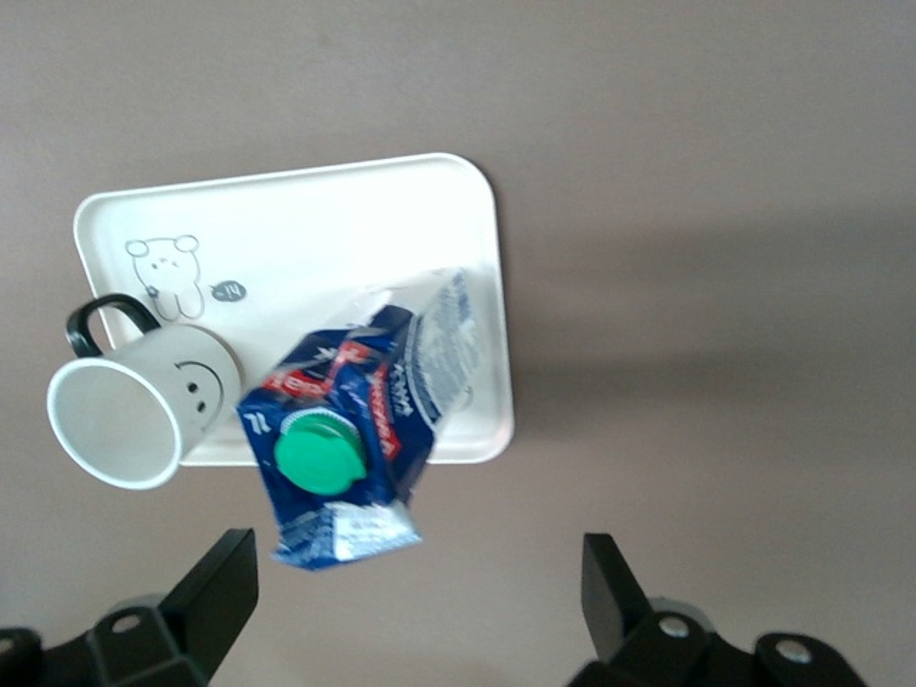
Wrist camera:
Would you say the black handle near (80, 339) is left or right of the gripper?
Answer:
Should be left.
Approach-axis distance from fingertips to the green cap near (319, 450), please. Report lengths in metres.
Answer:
0.039 m more.
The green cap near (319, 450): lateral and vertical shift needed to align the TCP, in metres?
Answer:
0.040 m left and 0.018 m up, roughly.
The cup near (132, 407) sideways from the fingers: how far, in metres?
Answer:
About 0.224 m left.
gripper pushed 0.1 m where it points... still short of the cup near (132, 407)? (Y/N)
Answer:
Y
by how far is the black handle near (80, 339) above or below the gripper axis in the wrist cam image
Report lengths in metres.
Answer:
The black handle near (80, 339) is 0.042 m up.
